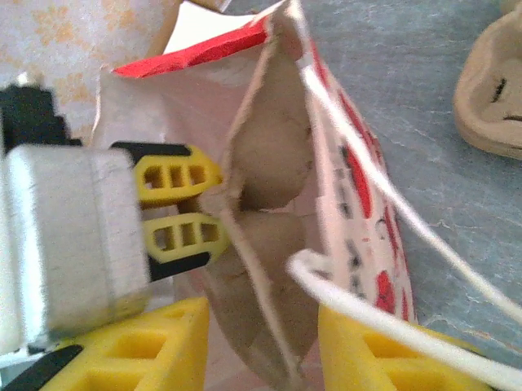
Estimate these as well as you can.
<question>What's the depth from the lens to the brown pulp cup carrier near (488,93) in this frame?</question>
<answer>27.8 centimeters.</answer>
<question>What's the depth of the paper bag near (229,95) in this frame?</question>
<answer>23.8 centimeters.</answer>
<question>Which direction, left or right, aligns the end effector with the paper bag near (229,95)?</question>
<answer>It's left for the paper bag near (229,95).</answer>
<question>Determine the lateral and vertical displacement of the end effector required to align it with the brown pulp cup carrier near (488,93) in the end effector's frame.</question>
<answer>You'd move 19.6 centimeters right and 3.0 centimeters up.</answer>
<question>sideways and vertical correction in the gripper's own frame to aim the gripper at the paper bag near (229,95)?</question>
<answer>It's 2.6 centimeters left and 3.4 centimeters up.</answer>
